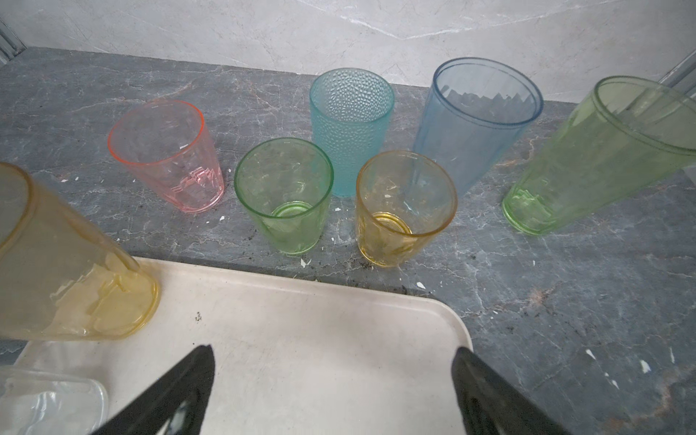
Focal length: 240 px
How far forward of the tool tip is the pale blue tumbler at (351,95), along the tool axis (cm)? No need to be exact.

22 centimetres

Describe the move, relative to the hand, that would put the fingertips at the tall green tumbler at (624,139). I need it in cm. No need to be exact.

right: 21 centimetres, then up: 6 centimetres, then forward: 12 centimetres

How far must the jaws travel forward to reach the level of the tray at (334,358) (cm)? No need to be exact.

8 centimetres

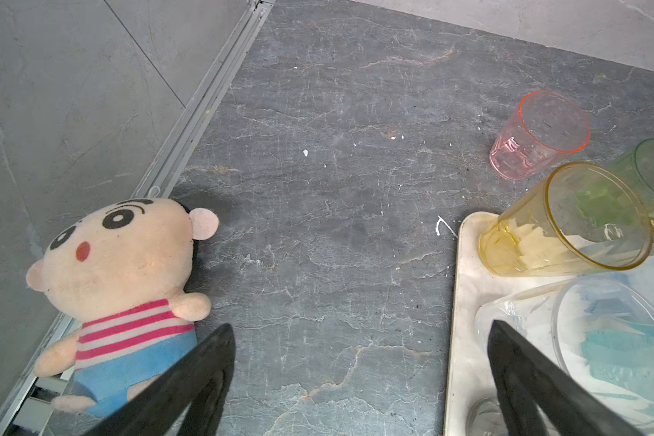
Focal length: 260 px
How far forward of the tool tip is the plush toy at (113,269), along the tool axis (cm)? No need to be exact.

10 centimetres

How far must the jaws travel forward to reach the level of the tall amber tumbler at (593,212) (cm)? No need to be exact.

14 centimetres

